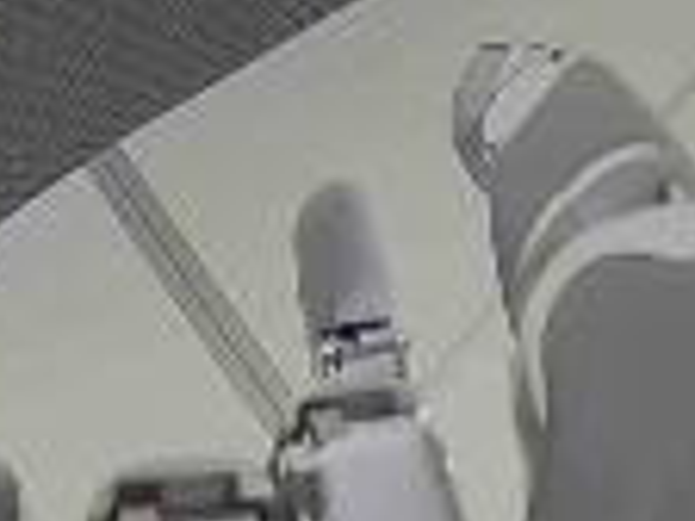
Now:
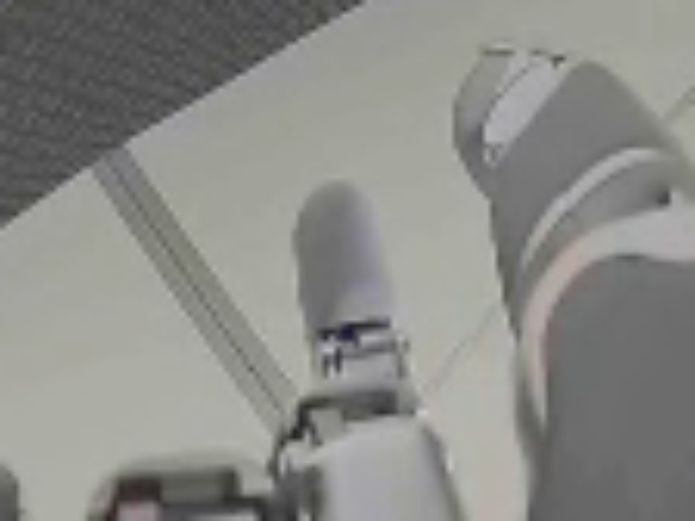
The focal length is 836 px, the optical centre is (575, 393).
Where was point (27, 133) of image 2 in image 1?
[18, 135]
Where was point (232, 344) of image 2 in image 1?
[231, 348]
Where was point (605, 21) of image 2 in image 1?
[601, 17]
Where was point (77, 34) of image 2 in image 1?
[66, 35]
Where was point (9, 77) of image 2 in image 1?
out of view
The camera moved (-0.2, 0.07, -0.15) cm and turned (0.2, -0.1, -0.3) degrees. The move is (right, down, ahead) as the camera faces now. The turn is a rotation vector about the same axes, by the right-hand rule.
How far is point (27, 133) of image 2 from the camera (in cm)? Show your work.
Same point in image 1: (18, 135)
Lens distortion: too large to triangulate
Depth by eye ≈ 27.5 cm
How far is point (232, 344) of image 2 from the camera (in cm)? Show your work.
Same point in image 1: (231, 348)
Lens distortion: too large to triangulate
Depth by eye ≈ 105.5 cm
